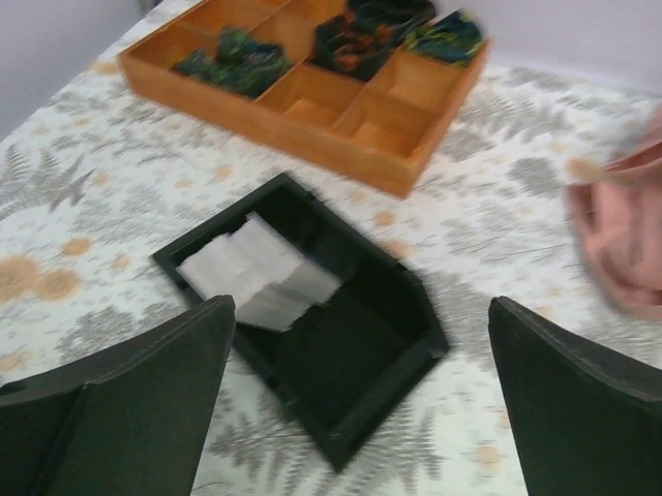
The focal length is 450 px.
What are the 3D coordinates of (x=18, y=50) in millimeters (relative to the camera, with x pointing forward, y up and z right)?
(510, 214, -337)

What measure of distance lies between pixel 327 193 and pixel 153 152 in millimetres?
186

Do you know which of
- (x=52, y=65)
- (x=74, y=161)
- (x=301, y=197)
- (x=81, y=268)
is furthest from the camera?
(x=52, y=65)

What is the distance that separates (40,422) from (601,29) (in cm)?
66.4

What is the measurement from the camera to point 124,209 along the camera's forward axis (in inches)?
16.81

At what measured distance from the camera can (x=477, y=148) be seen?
1.585 ft

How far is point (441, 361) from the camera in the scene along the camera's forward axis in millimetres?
339

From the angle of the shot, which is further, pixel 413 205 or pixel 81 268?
pixel 413 205

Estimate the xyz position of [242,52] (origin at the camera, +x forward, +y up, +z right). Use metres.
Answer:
(0.466, 0.201, -0.090)

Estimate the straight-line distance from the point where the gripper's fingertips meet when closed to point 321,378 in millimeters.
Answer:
199

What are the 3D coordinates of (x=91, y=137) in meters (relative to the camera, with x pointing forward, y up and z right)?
(0.483, 0.114, -0.247)

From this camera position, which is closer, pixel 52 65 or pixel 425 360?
pixel 425 360

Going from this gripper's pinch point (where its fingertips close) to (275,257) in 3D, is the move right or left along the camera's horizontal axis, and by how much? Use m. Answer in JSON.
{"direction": "left", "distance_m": 0.047}

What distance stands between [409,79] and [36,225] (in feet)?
1.343

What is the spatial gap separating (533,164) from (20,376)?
498 millimetres

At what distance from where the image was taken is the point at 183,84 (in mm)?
471

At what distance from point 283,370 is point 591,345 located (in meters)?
0.265

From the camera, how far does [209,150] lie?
0.475 m

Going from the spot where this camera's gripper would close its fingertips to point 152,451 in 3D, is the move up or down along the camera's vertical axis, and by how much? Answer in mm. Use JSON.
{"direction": "down", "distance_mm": 23}

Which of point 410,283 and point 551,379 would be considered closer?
point 551,379

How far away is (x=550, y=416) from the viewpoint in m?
0.098

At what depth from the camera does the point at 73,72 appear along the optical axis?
57.5 cm

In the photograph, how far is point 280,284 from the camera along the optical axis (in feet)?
0.970

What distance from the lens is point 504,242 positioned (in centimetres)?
40.7

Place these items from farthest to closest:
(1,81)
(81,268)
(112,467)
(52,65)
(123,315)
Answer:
1. (52,65)
2. (1,81)
3. (81,268)
4. (123,315)
5. (112,467)

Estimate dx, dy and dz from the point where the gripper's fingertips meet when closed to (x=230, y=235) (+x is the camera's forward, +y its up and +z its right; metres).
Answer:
(0.175, 0.029, -0.082)

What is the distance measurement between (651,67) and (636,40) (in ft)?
0.147
